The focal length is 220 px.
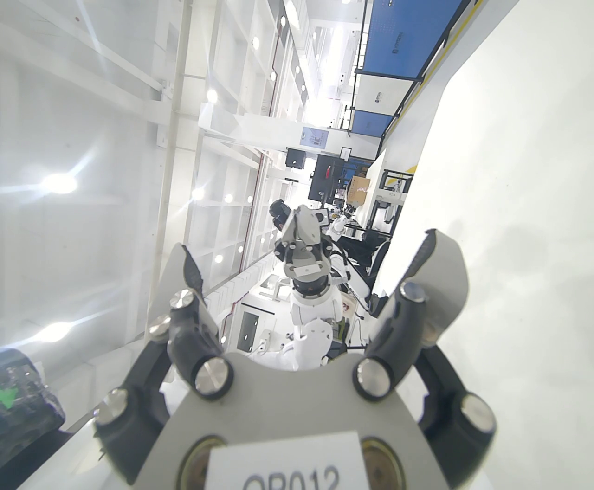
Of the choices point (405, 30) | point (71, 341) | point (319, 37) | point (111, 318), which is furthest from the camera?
point (319, 37)

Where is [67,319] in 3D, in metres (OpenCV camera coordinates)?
(-3.884, 1.418, 3.374)

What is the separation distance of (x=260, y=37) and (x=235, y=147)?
9.353 feet

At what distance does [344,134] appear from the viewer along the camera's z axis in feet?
16.113

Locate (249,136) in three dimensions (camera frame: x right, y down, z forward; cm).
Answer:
(-128.8, -249.0, 529.5)

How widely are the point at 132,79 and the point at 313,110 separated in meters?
4.028

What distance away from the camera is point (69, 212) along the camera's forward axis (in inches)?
121.18

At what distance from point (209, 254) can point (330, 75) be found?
18.752 feet

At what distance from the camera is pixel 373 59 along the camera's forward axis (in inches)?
118.45

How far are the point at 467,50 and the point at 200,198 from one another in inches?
204.04

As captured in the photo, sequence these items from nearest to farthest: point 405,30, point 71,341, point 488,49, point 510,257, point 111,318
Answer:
point 510,257
point 488,49
point 405,30
point 71,341
point 111,318

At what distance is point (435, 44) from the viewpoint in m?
2.561

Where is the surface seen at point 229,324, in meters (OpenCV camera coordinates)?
(-2.155, 2.730, 6.232)

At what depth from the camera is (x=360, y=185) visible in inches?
72.69

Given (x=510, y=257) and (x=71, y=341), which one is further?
(x=71, y=341)

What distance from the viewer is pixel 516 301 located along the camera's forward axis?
0.672 ft

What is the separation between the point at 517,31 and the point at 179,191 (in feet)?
17.515

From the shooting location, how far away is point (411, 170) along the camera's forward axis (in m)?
2.621

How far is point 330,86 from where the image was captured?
215.42 inches

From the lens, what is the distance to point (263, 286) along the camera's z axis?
636.7 cm

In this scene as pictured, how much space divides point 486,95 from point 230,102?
6.315 meters

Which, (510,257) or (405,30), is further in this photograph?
(405,30)

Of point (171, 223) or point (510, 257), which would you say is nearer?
point (510, 257)
